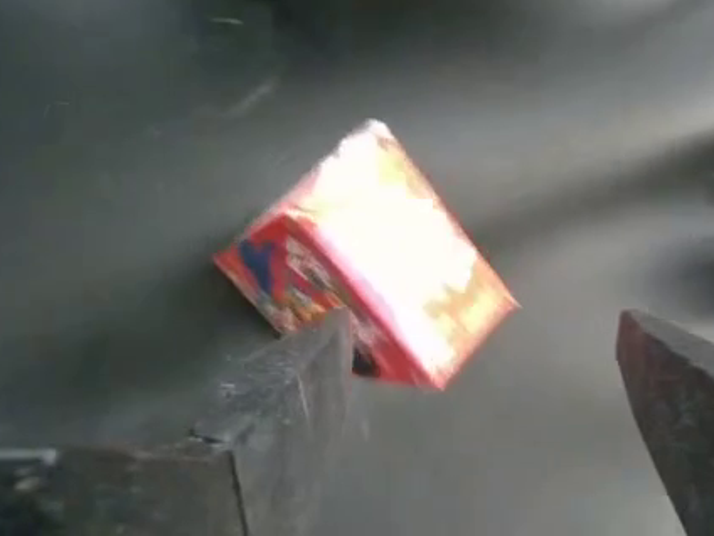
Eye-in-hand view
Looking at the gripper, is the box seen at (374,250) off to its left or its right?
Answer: left
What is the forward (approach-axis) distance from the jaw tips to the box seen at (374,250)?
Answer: 5.0 centimeters
